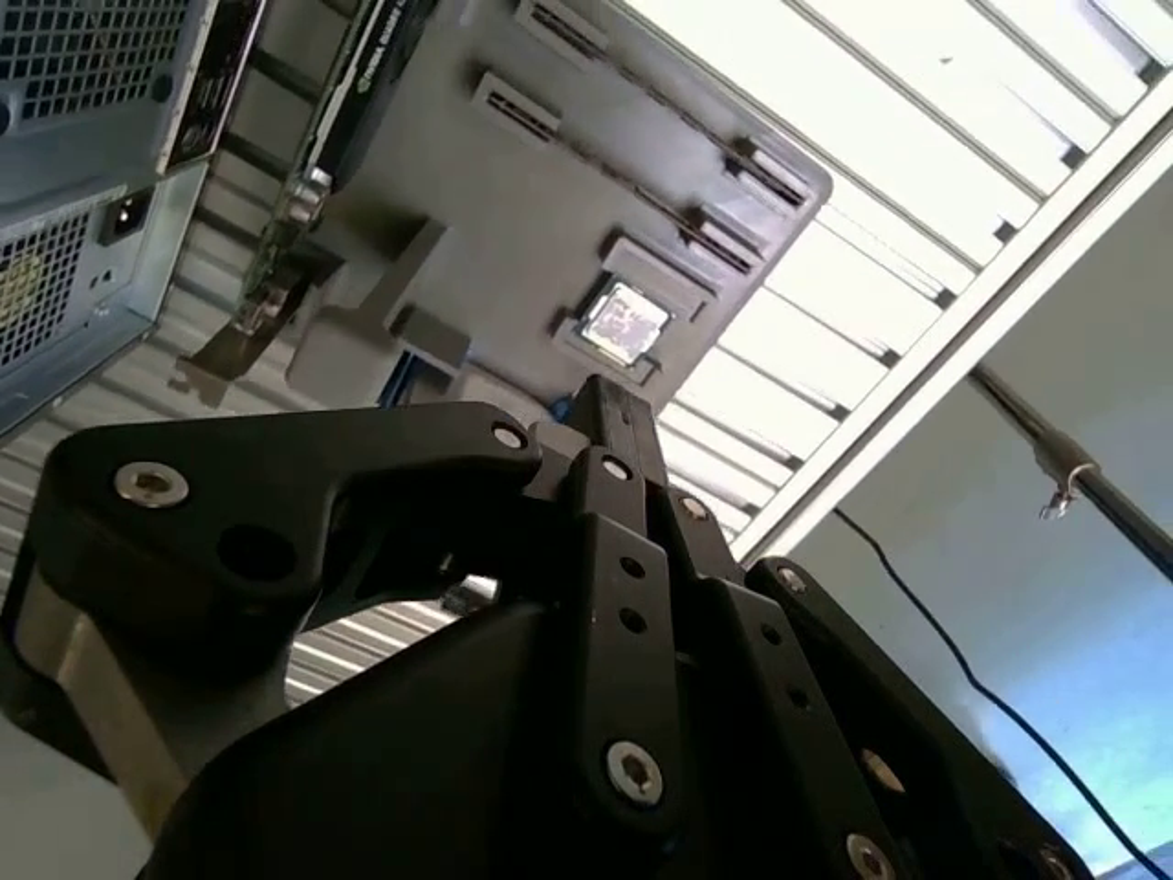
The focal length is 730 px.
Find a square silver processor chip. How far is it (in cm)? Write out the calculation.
Location: (625, 321)
Edges: (594, 302), (653, 343)
Apparent size = √((653 - 594)² + (343 - 302)²) = 72 px
Actual size ≈ 3.5 cm
Distance = focal length × actual size / apparent size = 730 × 3.5 / 72 = 35.5 cm
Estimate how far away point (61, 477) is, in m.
0.066
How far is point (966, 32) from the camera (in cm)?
30.4
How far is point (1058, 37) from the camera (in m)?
0.304
